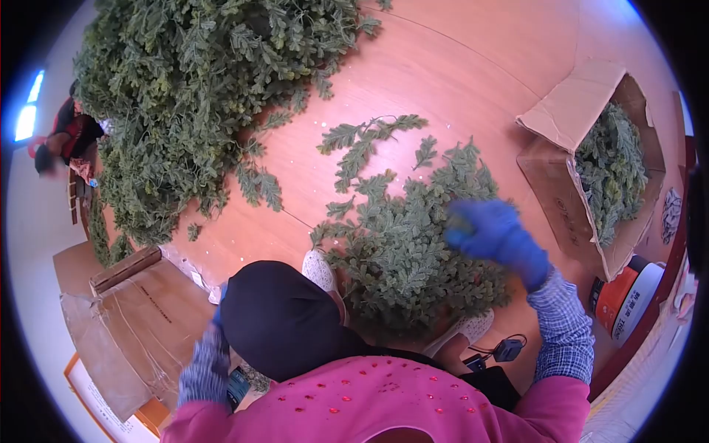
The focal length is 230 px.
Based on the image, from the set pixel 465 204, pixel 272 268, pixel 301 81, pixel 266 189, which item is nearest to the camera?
pixel 272 268

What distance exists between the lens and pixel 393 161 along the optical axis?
49.8 centimetres

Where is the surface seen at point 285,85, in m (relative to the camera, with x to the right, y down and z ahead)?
(-0.170, -0.328, 0.456)

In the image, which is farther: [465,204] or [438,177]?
[438,177]

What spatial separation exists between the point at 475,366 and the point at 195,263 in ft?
3.576

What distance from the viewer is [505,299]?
49.5cm

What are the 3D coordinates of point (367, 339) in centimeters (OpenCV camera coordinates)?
(3.1, 33.0, 58.3)

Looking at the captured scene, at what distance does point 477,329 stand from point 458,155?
454mm

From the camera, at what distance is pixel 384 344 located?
0.581 meters

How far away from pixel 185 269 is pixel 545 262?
115.1 centimetres

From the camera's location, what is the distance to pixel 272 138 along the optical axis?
1.781 feet

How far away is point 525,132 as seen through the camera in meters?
0.405

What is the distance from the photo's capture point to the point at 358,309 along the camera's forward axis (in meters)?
0.549

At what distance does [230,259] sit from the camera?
680 millimetres

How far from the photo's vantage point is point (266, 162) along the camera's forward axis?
562mm

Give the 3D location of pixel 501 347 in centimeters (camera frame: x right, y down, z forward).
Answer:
(44.9, 38.9, 51.9)

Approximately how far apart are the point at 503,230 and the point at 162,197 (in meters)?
0.861

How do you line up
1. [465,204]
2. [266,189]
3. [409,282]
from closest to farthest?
[465,204] → [409,282] → [266,189]

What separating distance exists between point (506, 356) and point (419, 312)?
0.396m

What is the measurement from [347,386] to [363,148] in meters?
0.424

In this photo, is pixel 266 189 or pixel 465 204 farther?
pixel 266 189

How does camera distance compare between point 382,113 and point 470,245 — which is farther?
point 382,113

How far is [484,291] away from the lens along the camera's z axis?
0.461m
